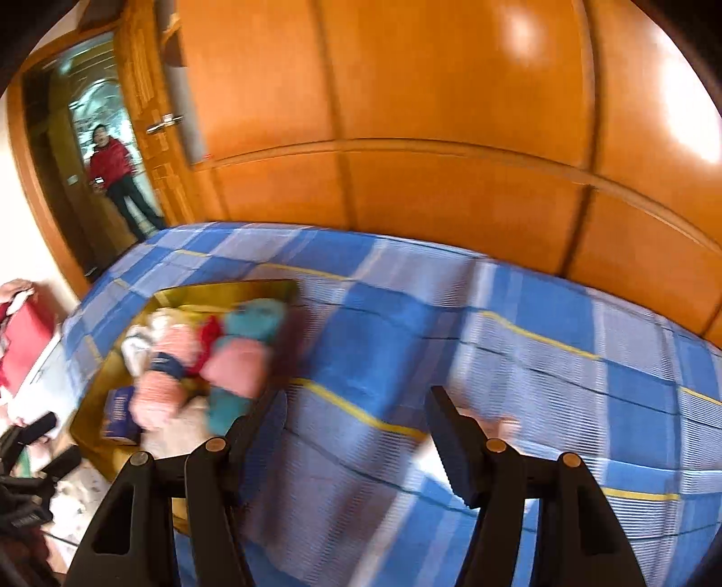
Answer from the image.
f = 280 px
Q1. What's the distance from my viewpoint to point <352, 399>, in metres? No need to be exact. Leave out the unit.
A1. 0.24

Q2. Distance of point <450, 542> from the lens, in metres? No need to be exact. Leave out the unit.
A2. 0.14

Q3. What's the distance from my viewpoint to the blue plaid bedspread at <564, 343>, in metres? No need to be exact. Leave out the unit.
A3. 0.25

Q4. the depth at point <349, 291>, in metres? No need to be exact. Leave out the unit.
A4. 0.35

